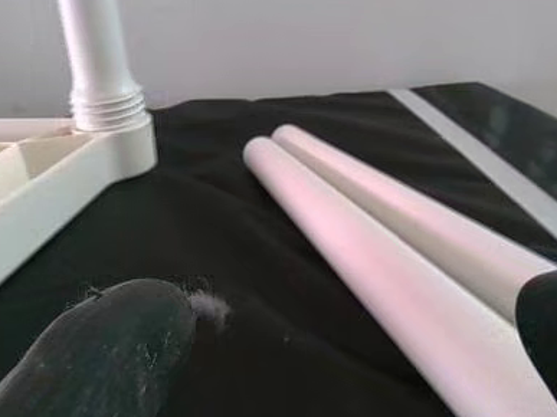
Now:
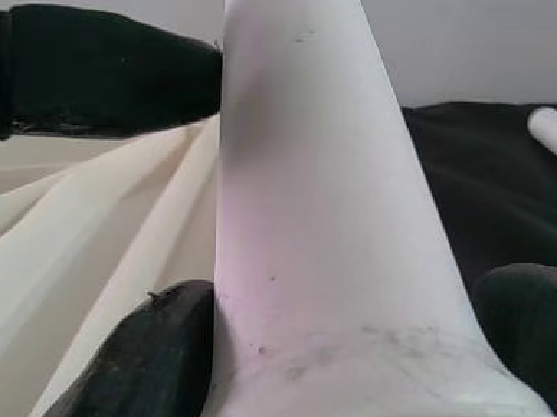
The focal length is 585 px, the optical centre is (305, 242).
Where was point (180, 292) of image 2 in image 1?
on the gripper
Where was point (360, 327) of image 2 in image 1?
out of view
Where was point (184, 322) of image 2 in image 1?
on the gripper
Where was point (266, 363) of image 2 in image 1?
out of view
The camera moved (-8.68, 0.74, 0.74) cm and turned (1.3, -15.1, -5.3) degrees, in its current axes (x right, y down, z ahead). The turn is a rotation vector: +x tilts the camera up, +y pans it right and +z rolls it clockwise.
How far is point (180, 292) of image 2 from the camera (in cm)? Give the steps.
Same point in image 1: it moves with the camera, so can't triangulate
Depth by eye ≈ 8.1 cm
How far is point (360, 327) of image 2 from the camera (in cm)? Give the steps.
Same point in image 1: out of view, so can't triangulate
Depth by eye ≈ 6.7 cm
